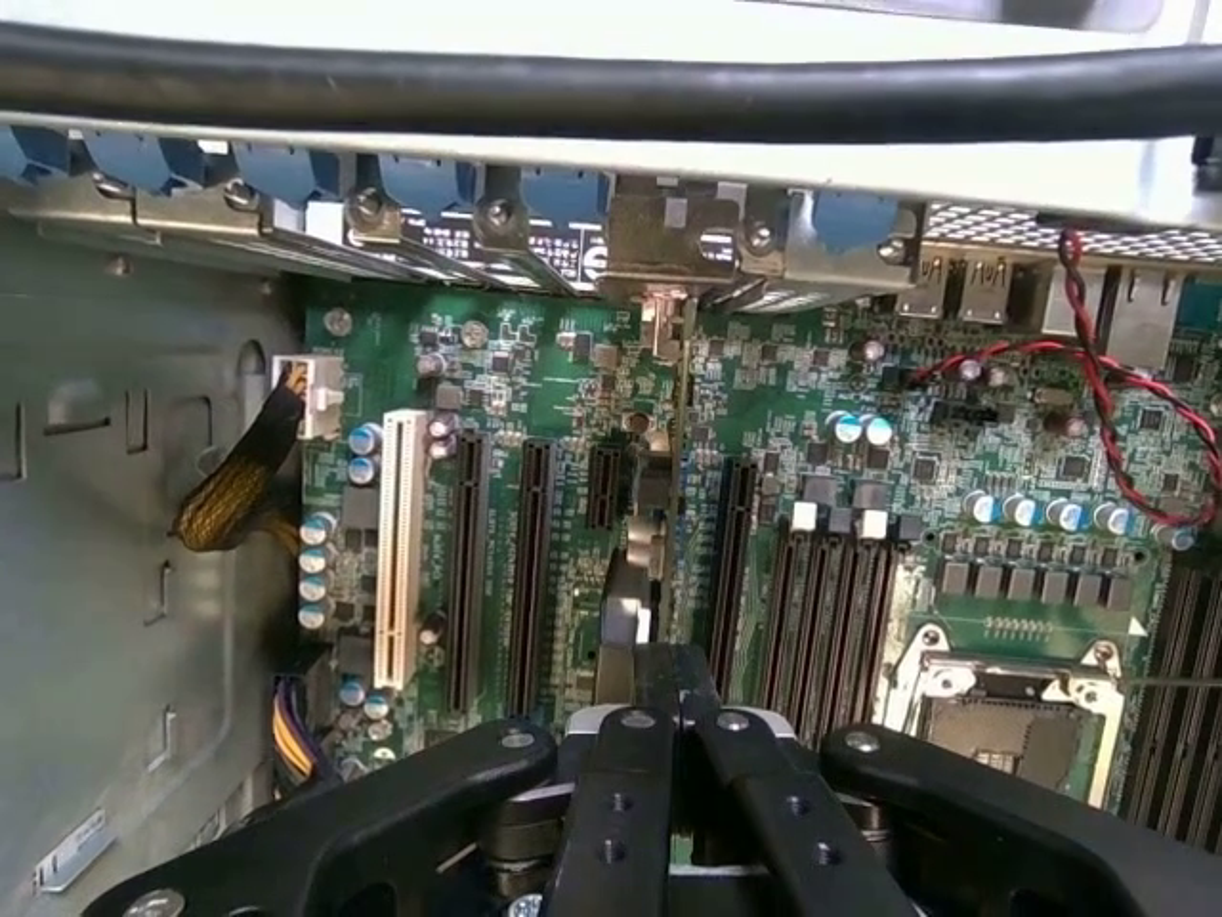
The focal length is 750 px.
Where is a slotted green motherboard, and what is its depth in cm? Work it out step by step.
Pixel: (846, 511)
Opposite edges: (337, 528), (1169, 561)
Size in pixels = √((1169 − 337)² + (561 − 528)²) = 833 px
Actual size ≈ 26.3 cm
Distance from the camera = focal length × actual size ÷ size in pixels = 750 × 26.3 ÷ 833 = 23.7 cm
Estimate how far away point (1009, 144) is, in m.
0.07
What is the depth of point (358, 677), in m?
0.24
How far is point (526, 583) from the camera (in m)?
0.23
